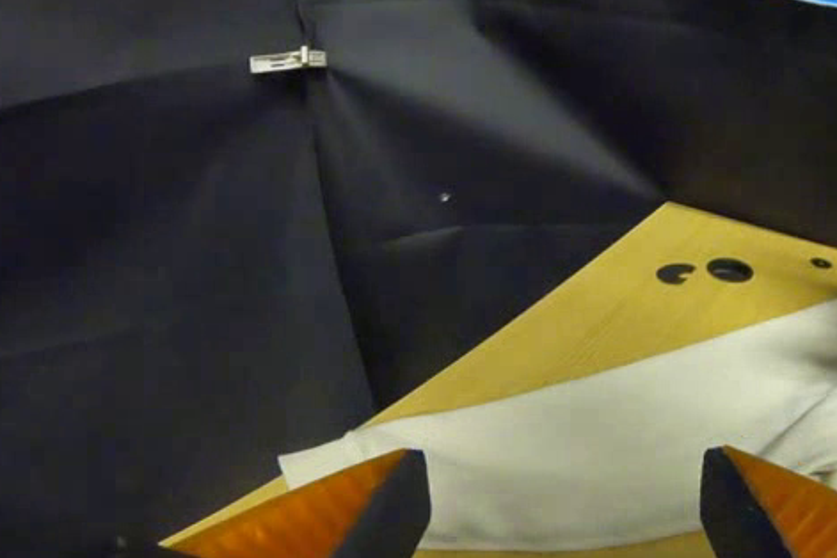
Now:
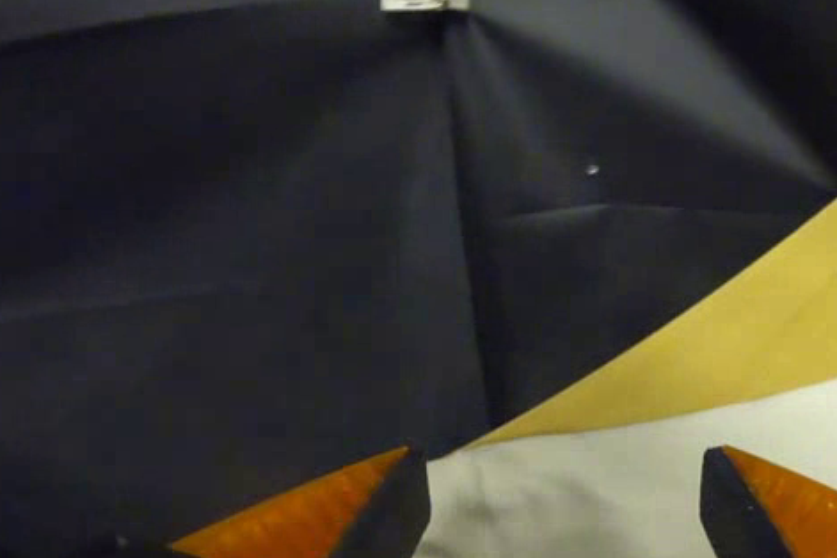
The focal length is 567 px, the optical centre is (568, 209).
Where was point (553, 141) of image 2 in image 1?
[407, 174]
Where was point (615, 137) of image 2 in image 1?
[460, 168]
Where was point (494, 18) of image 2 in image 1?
[349, 72]
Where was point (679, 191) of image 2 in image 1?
[521, 210]
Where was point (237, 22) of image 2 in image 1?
[131, 90]
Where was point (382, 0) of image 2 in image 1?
[251, 64]
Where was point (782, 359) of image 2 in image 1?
[601, 346]
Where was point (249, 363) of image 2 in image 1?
[170, 391]
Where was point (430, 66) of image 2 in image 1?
[297, 118]
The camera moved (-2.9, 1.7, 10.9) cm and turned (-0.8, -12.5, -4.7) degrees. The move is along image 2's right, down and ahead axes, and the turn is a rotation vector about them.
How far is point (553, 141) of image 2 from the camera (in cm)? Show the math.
Same point in image 1: (407, 174)
Lens distortion: too large to triangulate
Depth by eye ≈ 69.3 cm
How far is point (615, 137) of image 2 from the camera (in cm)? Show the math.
Same point in image 1: (460, 168)
Lens distortion: too large to triangulate
Depth by eye ≈ 68.8 cm
